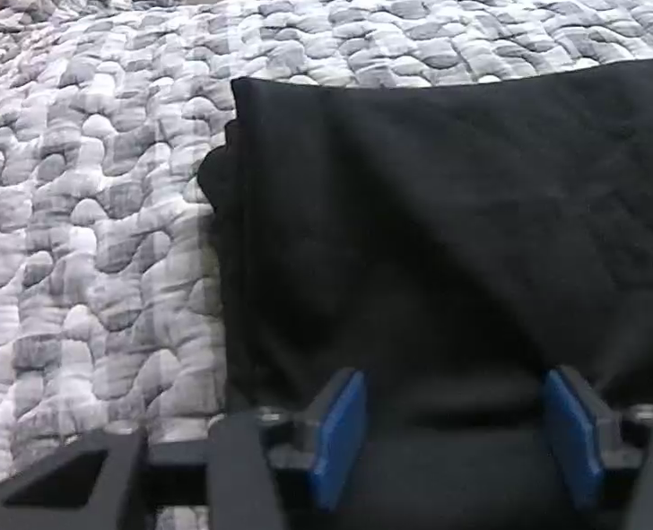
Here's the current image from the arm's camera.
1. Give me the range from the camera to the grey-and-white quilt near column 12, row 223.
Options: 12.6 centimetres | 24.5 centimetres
24.5 centimetres
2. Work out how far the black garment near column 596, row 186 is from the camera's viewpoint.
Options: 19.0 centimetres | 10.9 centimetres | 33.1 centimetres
19.0 centimetres
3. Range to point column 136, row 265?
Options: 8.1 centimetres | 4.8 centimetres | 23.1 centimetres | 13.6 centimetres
23.1 centimetres
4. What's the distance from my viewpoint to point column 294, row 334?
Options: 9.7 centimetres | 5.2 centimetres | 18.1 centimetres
18.1 centimetres
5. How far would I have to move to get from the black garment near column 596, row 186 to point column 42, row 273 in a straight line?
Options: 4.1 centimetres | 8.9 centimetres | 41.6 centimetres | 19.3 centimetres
19.3 centimetres
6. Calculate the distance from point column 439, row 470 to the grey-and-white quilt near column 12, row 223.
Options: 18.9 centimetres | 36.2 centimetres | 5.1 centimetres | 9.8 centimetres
18.9 centimetres
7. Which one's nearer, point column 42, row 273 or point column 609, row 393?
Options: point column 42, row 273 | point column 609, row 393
point column 609, row 393
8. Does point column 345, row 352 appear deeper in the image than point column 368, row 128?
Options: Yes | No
No
